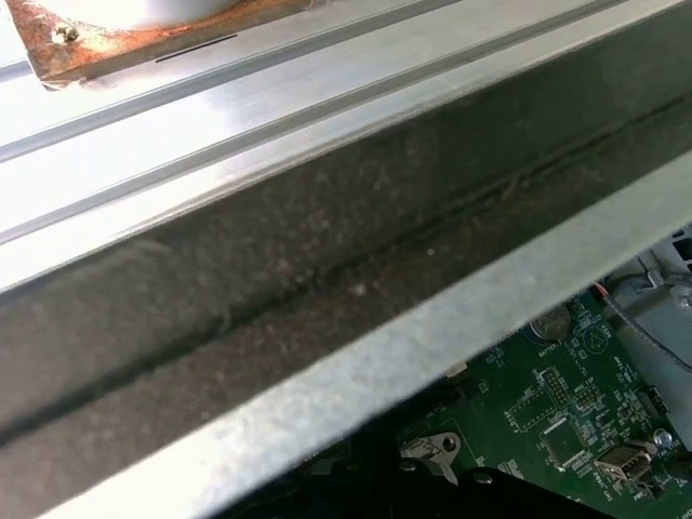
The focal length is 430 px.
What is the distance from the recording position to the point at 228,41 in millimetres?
226

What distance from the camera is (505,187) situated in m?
0.034

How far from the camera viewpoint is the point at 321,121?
22.6 centimetres

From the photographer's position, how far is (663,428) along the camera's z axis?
0.190m

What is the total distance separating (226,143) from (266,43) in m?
0.063

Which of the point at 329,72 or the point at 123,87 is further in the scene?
the point at 329,72

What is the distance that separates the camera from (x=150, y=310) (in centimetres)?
2.7

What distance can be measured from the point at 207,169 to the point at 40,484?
0.661ft

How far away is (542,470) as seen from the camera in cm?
17.8

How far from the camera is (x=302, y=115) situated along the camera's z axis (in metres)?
0.225

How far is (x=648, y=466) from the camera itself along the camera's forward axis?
0.567 ft

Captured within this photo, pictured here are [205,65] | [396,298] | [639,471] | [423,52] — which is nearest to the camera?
[396,298]

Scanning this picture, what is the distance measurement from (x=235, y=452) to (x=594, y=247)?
0.031 metres

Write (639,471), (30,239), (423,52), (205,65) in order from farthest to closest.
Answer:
(423,52) → (205,65) → (30,239) → (639,471)

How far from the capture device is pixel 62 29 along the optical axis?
20.5 centimetres

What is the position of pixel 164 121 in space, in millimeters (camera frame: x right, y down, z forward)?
(-91, -71, 212)

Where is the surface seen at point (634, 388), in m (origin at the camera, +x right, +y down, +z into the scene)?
(0.131, 0.056, 0.192)

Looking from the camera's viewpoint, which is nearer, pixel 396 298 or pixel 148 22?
pixel 396 298

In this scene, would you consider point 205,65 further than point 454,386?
Yes

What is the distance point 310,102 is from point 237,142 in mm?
45

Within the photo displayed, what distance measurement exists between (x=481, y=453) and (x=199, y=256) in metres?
0.179

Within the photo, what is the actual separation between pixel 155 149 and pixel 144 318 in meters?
0.207

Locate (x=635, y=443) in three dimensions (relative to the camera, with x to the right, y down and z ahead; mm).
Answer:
(125, 78, 184)
